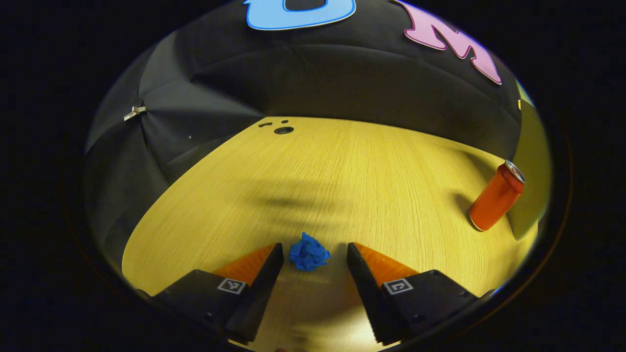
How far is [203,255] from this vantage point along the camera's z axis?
12.7 centimetres

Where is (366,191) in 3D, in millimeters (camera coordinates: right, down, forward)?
(75, 19, 212)

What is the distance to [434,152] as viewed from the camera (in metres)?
0.310

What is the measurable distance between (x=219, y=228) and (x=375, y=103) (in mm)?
456

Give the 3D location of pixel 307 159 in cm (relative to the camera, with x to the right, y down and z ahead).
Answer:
(-1.0, -4.3, 27.7)

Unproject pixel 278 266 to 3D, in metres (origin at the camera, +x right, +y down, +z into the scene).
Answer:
(-0.031, 0.085, 0.115)

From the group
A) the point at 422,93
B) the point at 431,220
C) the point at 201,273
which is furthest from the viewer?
the point at 422,93

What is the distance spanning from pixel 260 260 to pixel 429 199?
0.244 m

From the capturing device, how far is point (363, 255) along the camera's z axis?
0.359ft

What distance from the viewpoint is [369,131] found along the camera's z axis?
0.380 metres

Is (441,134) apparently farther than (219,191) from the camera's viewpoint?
Yes

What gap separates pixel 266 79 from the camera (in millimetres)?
340

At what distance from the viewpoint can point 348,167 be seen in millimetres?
257

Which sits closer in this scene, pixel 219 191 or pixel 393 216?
pixel 393 216

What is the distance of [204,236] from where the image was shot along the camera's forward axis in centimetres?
14.7

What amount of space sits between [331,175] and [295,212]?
0.093m

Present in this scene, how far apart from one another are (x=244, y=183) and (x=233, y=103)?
0.378 meters

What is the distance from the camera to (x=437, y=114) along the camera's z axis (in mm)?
297

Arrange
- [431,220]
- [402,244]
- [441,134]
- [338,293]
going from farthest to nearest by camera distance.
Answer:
[441,134], [431,220], [402,244], [338,293]

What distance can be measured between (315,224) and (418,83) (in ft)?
1.387

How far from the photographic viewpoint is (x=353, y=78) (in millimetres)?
300

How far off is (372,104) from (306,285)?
45.2 cm

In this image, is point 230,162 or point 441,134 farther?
point 441,134
